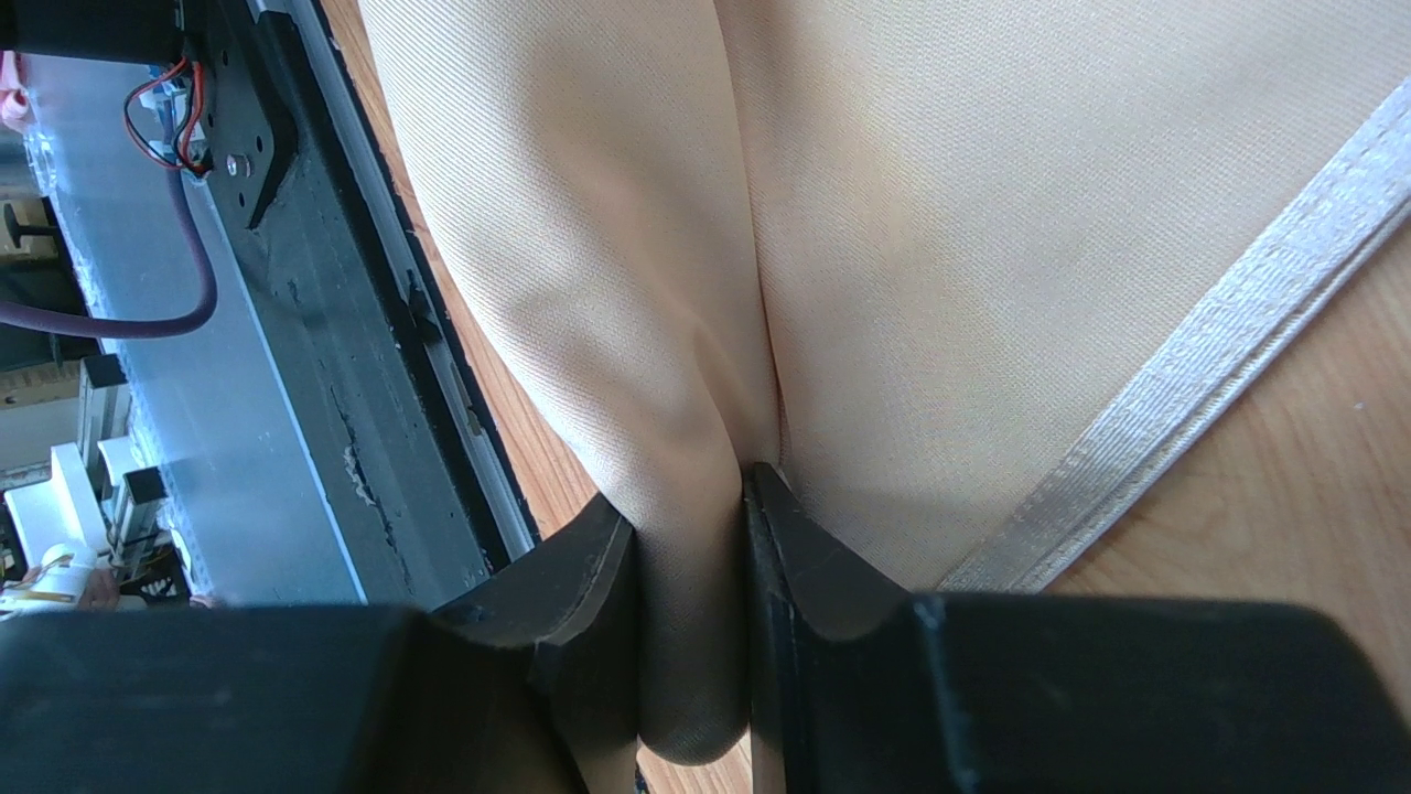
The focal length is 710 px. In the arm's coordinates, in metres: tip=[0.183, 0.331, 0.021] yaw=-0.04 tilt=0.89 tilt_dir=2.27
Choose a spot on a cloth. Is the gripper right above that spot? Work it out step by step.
Cloth: pixel (840, 227)
Where the gripper would land: (733, 458)
Error right in the picture ~ 0.025 m
Error up in the picture ~ 0.051 m
Picture right, in the arm's axes = (cos(yaw), sin(yaw)) = (cos(-0.04), sin(-0.04)) = (0.999, -0.040)
Picture up, in the arm's axes = (-sin(yaw), cos(yaw)) = (0.040, 0.999)
Move = error right * picture right + error up * picture up = 0.025 * (0.999, -0.040) + 0.051 * (0.040, 0.999) = (0.027, 0.050) m
Goal = tip + move = (0.183, 0.331) + (0.027, 0.050) = (0.210, 0.381) m
Length of the move = sqrt(0.027**2 + 0.050**2) = 0.057 m
Lined up (within 0.02 m)? 0.057 >= 0.02, so no
